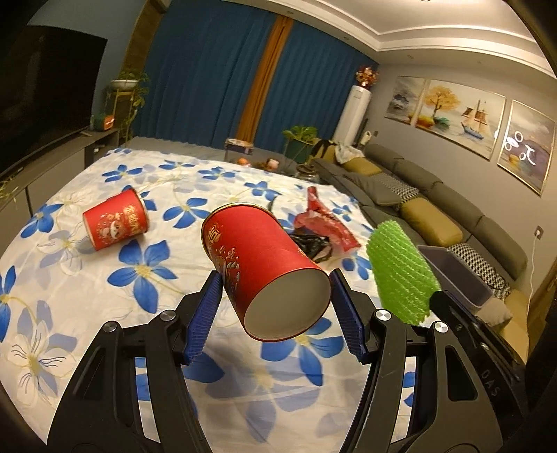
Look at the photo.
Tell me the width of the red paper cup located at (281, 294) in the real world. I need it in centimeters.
About 4.4 cm, judging by the image.
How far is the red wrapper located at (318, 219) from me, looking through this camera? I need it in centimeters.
34.8 cm from the camera.
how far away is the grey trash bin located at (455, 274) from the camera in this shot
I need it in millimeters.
Around 429 mm.
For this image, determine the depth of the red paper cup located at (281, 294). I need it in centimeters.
Depth: 9.3 cm.
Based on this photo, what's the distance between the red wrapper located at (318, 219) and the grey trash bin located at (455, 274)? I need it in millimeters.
Somewhere around 474 mm.
